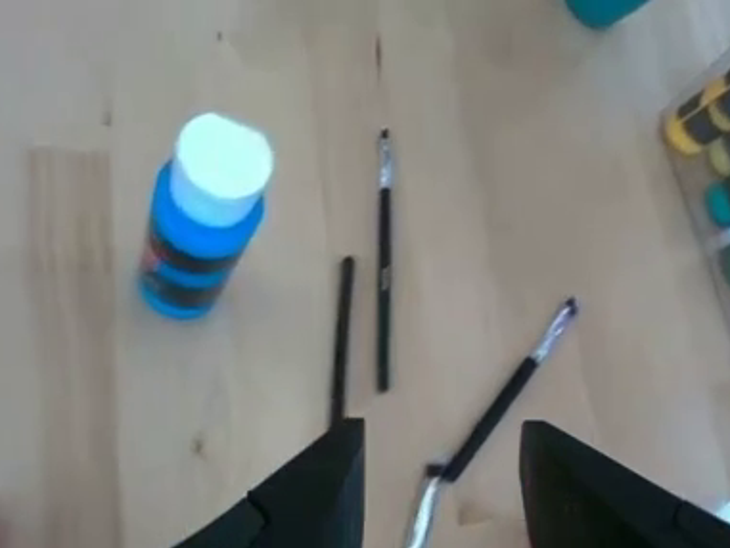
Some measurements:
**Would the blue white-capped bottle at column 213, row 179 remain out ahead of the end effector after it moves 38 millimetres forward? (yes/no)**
Yes.

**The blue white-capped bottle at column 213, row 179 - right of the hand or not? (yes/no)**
No.

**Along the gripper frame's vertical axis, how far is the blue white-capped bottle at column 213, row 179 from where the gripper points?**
Up by 37 millimetres.

